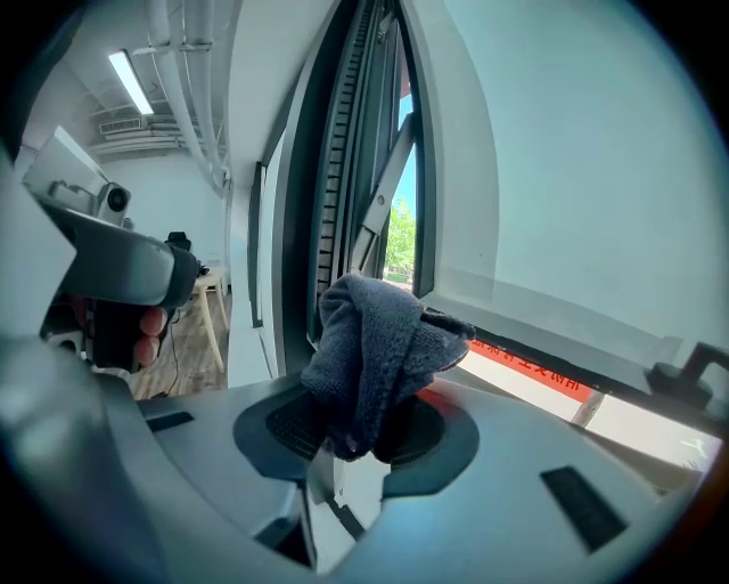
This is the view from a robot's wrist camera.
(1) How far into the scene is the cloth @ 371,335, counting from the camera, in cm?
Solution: about 7.9 centimeters
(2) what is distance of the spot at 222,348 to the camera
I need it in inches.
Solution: about 50.8 inches
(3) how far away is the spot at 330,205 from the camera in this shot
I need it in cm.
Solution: about 15.5 centimeters
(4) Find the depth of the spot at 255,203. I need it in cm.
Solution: about 150.1 centimeters
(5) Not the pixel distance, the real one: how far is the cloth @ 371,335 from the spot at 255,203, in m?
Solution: about 2.015 meters
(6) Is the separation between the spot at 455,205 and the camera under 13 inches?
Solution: yes
